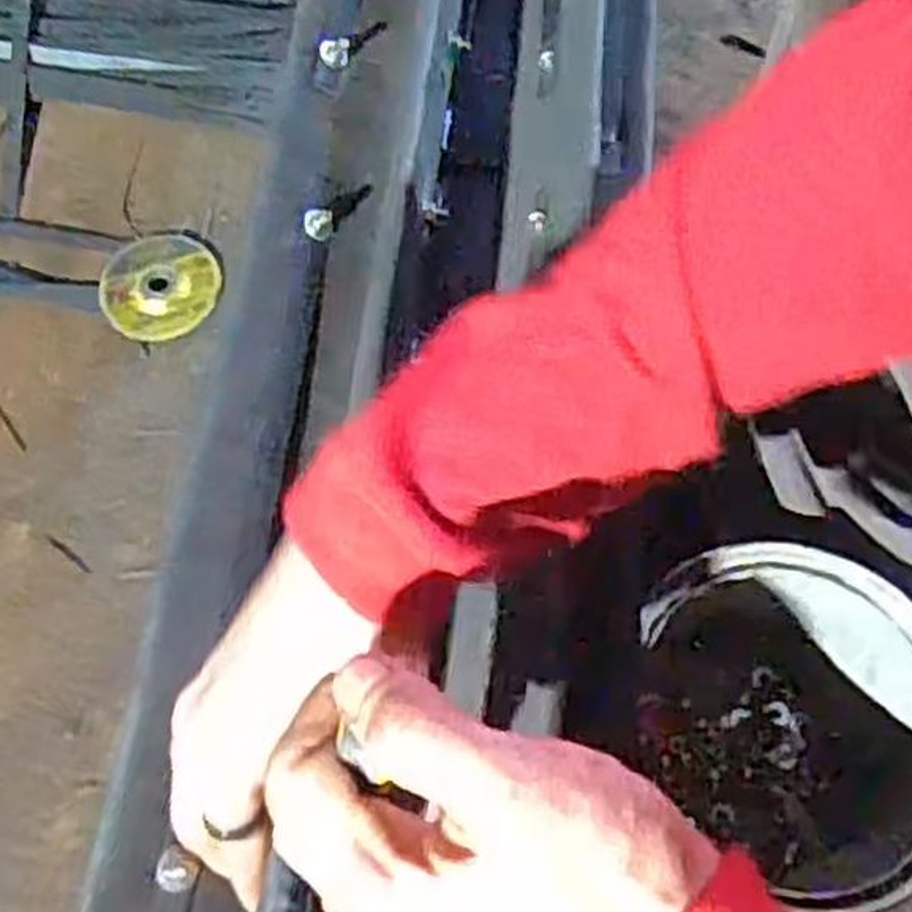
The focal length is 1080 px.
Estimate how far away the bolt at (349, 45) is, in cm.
60.4
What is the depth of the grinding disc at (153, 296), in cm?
85.7
